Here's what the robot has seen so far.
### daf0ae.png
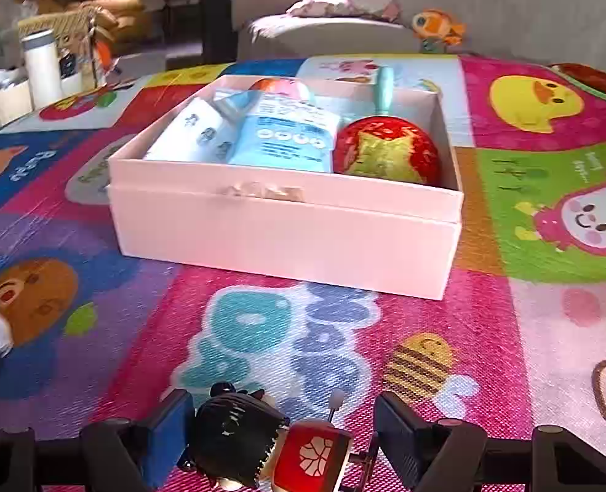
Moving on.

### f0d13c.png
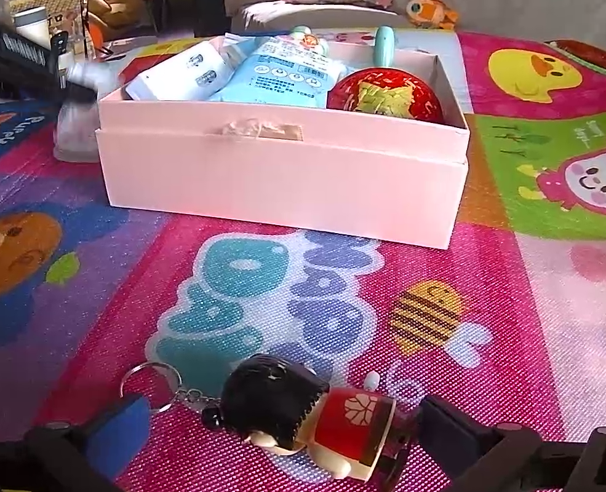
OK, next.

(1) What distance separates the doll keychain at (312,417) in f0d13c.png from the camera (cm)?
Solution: Roughly 12.6 centimeters from the viewpoint.
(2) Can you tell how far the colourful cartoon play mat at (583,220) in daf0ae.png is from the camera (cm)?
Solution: The colourful cartoon play mat at (583,220) in daf0ae.png sits about 30.5 centimeters away.
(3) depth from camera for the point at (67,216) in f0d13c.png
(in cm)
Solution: Around 25.4 centimeters.
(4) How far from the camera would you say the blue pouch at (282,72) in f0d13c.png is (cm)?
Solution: 25.2 centimeters or so.
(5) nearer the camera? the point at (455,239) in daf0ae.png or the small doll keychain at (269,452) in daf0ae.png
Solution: The small doll keychain at (269,452) in daf0ae.png, it seems.
